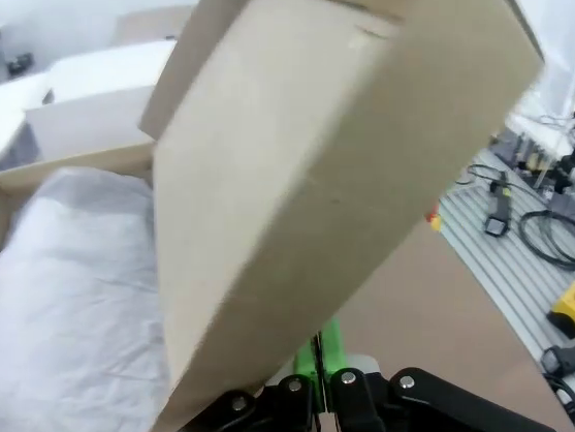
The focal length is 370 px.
- Say the depth of point <138, 420>.
- 0.199 metres
- does the camera sit more than 0.2 metres from point <115, 335>
(yes/no)
- yes
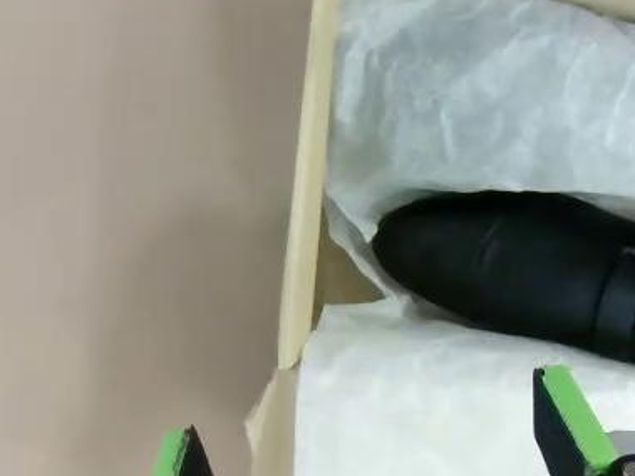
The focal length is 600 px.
- Say the depth of point <111, 77>.
- 0.392 metres
- does the camera sit more than 0.18 metres from point <106, 331>
(yes/no)
- yes
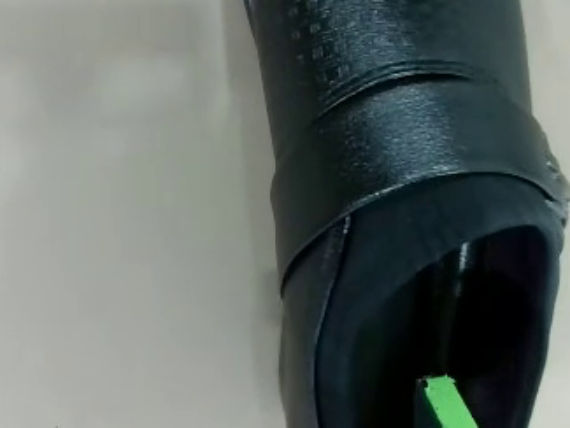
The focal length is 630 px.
- Say the depth of point <242, 388>.
- 0.234 metres
- does the camera sit more than 0.33 metres from point <83, 106>
(yes/no)
- no
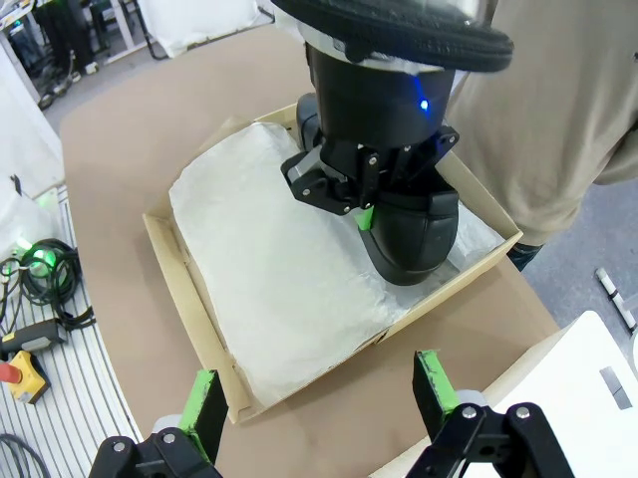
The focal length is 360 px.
- Say the depth of point <456, 321>.
- 0.439 metres
- does the camera sit more than 0.2 metres from point <409, 442>
(yes/no)
- yes
